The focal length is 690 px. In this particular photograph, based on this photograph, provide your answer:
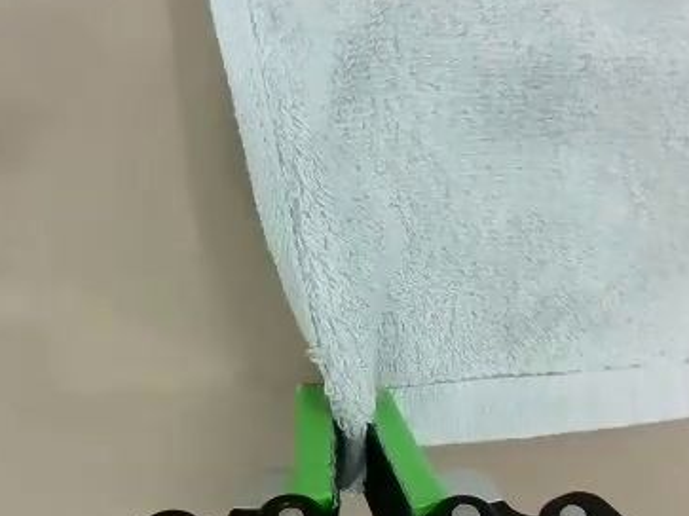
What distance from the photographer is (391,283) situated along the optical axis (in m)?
0.141

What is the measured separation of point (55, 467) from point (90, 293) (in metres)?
0.061

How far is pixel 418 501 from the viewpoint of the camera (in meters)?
0.106

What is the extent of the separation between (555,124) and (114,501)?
158 millimetres

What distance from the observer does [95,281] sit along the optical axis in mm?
160

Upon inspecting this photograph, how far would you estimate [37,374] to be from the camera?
171 mm

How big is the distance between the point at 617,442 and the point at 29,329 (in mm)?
161

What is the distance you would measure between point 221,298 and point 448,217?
0.058 meters

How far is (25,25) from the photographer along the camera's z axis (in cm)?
13.7

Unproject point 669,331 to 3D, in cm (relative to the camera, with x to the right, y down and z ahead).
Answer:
(7.9, 1.8, 15.4)

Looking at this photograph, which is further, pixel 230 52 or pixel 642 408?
pixel 642 408

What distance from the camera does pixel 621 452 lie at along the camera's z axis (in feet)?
0.577

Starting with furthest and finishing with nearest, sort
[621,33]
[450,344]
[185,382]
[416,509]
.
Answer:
[185,382], [450,344], [621,33], [416,509]

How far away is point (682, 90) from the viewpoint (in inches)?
5.32

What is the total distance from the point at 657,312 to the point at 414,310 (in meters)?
0.060

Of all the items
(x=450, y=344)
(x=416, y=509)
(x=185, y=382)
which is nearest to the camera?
(x=416, y=509)

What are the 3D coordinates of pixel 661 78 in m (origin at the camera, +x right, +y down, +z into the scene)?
(0.068, -0.038, 0.133)

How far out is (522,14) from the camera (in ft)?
0.403

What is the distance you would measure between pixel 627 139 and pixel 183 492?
14.8cm

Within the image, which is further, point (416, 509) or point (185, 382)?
point (185, 382)

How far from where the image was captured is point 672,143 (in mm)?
139

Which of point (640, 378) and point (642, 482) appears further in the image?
point (642, 482)

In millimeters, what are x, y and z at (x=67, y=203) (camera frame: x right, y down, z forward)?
(-65, -12, 153)
